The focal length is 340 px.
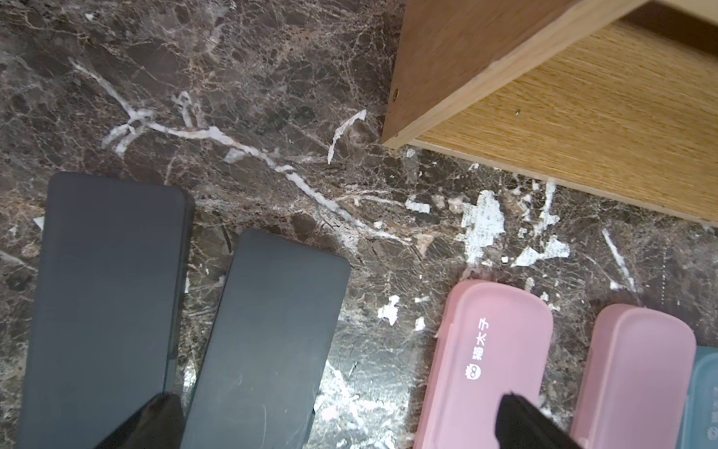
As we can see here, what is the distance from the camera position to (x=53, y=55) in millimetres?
183

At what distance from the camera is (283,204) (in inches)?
8.43

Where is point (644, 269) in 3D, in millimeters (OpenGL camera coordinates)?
(225, -33, -281)

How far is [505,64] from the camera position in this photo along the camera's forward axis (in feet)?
0.355

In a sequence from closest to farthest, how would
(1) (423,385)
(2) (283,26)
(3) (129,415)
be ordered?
(3) (129,415), (2) (283,26), (1) (423,385)

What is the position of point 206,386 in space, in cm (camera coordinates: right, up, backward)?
(-8.4, -8.2, -17.9)

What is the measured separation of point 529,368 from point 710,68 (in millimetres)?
248

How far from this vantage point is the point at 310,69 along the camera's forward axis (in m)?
0.216

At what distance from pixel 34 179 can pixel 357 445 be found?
25.1 cm

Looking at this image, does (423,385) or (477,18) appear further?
(423,385)

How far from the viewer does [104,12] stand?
0.188 m

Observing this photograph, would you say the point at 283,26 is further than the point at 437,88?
Yes

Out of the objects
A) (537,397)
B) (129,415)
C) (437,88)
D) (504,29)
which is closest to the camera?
(504,29)

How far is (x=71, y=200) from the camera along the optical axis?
16.3cm

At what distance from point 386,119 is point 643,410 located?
0.887 ft

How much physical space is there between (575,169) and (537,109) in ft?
0.156

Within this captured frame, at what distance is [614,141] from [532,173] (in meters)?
0.066

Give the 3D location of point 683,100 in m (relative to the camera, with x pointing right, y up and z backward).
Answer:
(0.235, 0.085, -0.259)

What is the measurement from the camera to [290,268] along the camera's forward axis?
19.0 cm

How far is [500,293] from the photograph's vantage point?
0.761ft

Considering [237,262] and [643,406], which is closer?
[237,262]

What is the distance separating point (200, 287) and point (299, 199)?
8.0 centimetres

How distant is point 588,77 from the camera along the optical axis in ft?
0.789
